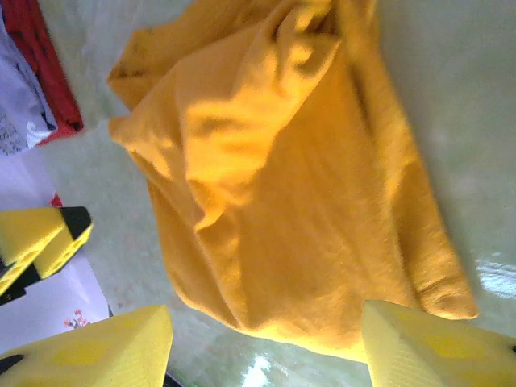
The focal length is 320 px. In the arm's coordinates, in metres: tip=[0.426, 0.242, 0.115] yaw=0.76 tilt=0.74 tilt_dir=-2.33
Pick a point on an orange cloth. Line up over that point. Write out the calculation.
Orange cloth: at (266, 131)
Going straight down, the gripper lands at: (371, 220)
Error right in the image ≈ -0.052 m
Error up in the image ≈ 0.034 m
Image right, in the arm's axes = (cos(yaw), sin(yaw)) = (cos(0.76), sin(0.76)) = (0.725, 0.689)
Image up, in the arm's axes = (-sin(yaw), cos(yaw)) = (-0.689, 0.725)
Move = error right × image right + error up × image up = -0.052 × (0.725, 0.689) + 0.034 × (-0.689, 0.725) = (-0.061, -0.011) m
Target = tip + move = (0.426, 0.242) + (-0.061, -0.011) = (0.365, 0.231) m
Length of the move = √((-0.061)² + (-0.011)²) = 0.062 m
Lined up to begin with (within 0.02 m)? 0.062 ≥ 0.02, so no
